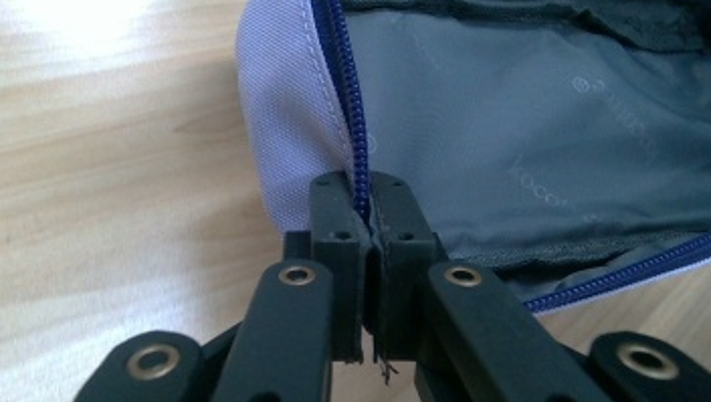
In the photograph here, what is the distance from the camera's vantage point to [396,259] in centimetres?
8.5

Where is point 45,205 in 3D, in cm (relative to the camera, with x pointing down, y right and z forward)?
(0.2, -12.6, 16.9)

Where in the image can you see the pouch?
(546,104)

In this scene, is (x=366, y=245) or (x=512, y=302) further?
(x=366, y=245)

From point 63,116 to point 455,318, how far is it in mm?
202

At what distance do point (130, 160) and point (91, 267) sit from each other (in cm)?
5.3

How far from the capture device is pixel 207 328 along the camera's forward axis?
0.554ft

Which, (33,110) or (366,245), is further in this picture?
(33,110)

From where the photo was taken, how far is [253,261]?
0.626 ft

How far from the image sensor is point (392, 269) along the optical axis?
0.085 m

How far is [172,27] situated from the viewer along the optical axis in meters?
0.245

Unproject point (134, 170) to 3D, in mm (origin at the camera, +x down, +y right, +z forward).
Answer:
(-14, -100, 192)

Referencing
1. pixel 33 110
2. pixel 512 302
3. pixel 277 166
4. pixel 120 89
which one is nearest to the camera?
pixel 512 302

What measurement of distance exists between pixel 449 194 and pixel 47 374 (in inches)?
6.75

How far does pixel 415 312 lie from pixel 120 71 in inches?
8.01

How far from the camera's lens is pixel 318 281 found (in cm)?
7.4

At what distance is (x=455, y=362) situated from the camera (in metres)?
0.067

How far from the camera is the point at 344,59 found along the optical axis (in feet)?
0.346
